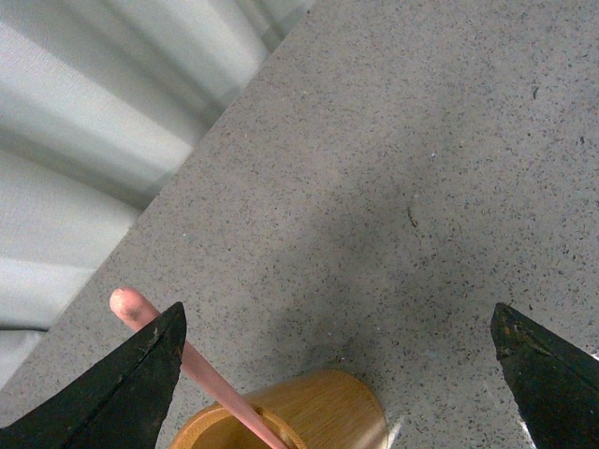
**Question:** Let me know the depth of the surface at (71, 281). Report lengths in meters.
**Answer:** 0.389

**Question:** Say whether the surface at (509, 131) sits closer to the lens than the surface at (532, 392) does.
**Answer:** No

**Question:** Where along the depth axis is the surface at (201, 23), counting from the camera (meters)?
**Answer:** 0.336

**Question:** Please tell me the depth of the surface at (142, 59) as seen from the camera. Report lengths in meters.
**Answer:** 0.339

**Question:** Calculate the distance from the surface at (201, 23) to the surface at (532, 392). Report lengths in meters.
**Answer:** 0.366

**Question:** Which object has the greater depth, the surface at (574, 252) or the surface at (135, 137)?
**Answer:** surface at (135, 137)

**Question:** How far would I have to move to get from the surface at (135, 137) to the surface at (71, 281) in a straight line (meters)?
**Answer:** 0.170

